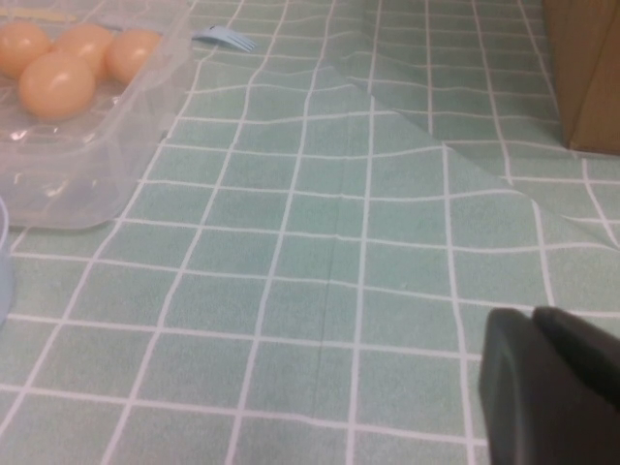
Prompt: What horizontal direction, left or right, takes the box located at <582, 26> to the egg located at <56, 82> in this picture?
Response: left

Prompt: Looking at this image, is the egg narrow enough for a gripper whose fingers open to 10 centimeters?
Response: yes

